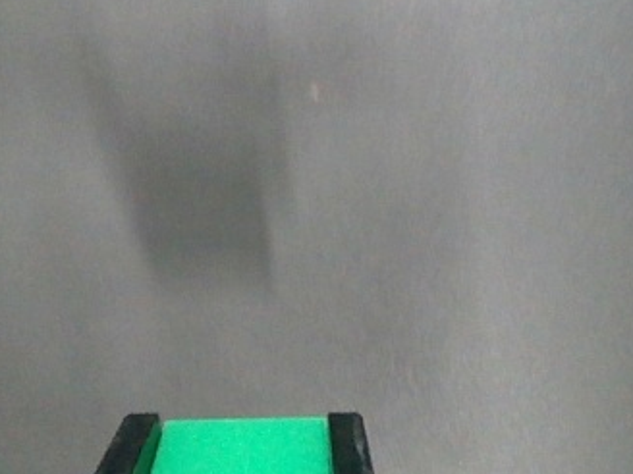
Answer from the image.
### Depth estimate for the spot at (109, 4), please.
About 20.2 centimetres.

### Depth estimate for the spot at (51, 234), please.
About 22.3 centimetres.

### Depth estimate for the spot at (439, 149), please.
About 21.1 centimetres.

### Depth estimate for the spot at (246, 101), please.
About 20.9 centimetres.

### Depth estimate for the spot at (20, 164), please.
About 21.7 centimetres.

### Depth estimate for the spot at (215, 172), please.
About 21.5 centimetres.

